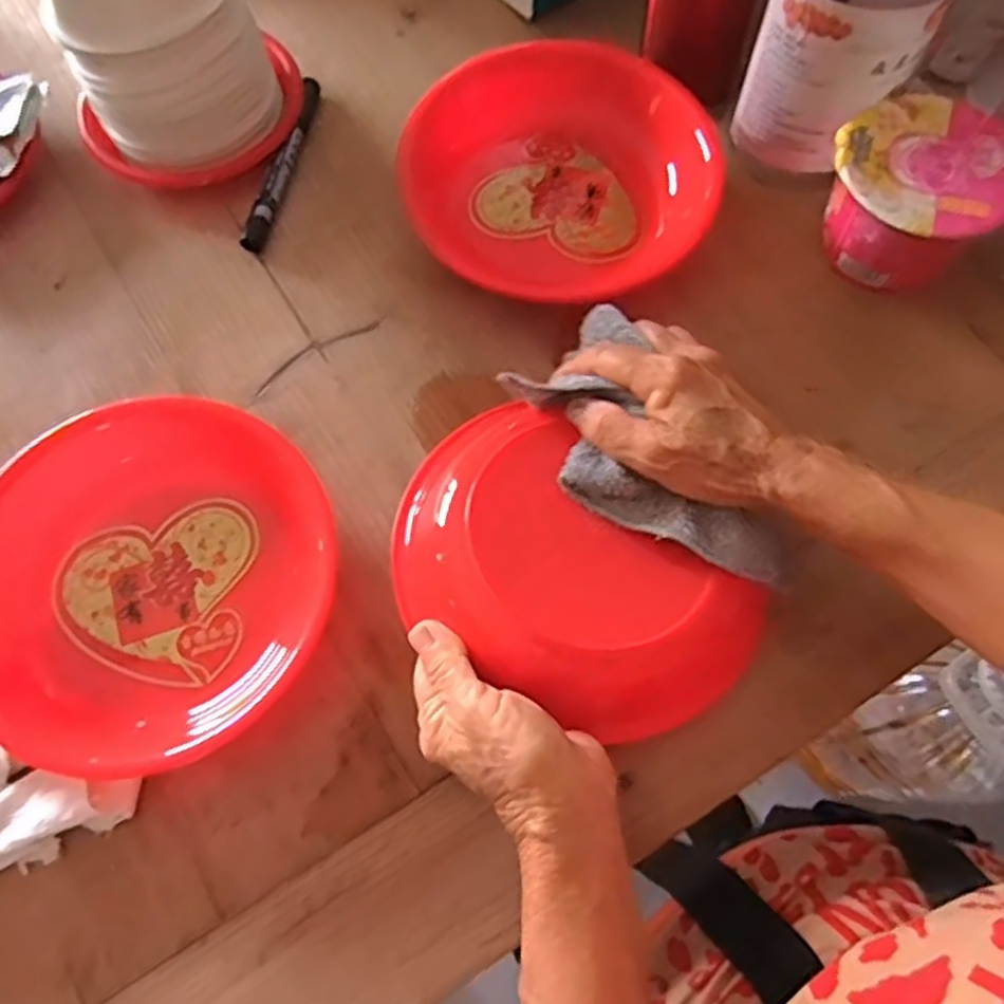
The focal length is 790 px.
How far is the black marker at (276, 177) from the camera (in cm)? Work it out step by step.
Edge pixels: (315, 79), (247, 251)
Actual size parallel to the image plane ~ 12.1 cm
Apparent size = sqrt((315 - 247)**2 + (251 - 79)**2) = 185 px
Distance = focal length * actual size / apparent size = 790 * 12.1 / 185 = 51.7 cm
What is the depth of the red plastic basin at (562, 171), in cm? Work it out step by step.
Edge pixels: (396, 171), (726, 171)
Actual size parallel to the image plane ~ 20.0 cm
Apparent size = 726 - 396 = 330 px
Distance = focal length * actual size / apparent size = 790 * 20.0 / 330 = 47.9 cm
